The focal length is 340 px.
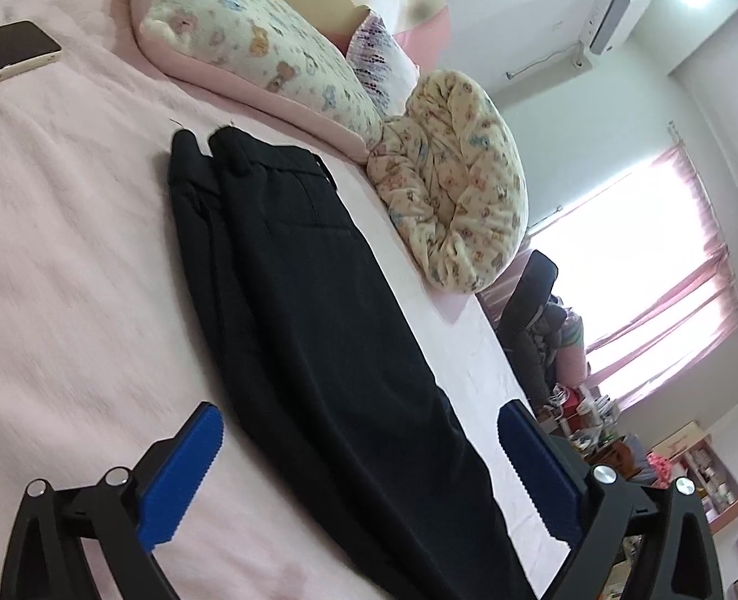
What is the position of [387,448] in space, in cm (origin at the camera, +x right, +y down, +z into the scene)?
(1.4, 10.9, 23.1)

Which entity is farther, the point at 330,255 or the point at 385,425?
the point at 330,255

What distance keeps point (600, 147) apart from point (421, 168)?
2.275 m

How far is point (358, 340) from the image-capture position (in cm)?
26.6

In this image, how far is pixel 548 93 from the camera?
2013 millimetres

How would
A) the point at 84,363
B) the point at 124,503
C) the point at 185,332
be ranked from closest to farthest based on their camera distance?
the point at 124,503
the point at 84,363
the point at 185,332

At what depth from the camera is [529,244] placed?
228.3cm

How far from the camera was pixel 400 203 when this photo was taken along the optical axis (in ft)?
2.317

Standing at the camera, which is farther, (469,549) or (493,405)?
(493,405)

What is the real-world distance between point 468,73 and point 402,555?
2.283 meters

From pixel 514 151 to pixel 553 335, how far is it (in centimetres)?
125.2

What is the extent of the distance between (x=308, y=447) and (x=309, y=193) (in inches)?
8.05

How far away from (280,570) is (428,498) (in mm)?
155

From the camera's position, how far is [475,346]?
855mm

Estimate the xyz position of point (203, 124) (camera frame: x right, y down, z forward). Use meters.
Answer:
(-0.154, -0.166, 0.258)

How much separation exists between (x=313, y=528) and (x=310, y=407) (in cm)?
7.2

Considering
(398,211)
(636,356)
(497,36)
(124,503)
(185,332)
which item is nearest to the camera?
(124,503)

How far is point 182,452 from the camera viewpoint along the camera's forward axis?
0.075 meters

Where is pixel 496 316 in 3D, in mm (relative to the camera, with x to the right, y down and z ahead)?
(942, 118, 2372)

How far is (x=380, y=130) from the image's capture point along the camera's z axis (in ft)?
2.194

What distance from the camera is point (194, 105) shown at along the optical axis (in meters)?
0.255

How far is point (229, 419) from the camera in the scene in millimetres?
153
